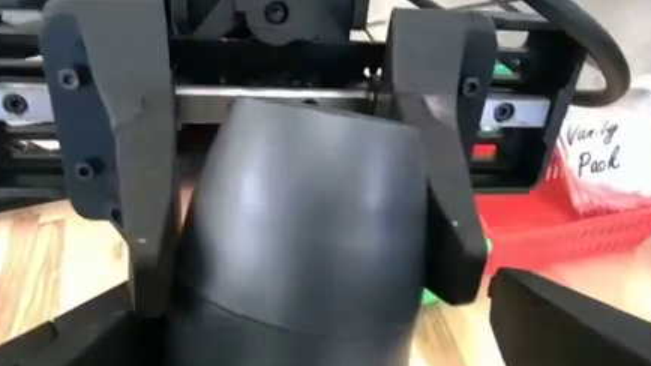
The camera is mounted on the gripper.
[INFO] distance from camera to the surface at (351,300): 0.077 m.
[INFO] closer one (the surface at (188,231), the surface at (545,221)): The surface at (188,231).
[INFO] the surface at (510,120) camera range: 0.156 m.
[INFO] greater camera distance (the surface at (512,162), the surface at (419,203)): The surface at (512,162).
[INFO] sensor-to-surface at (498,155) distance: 0.172 m.
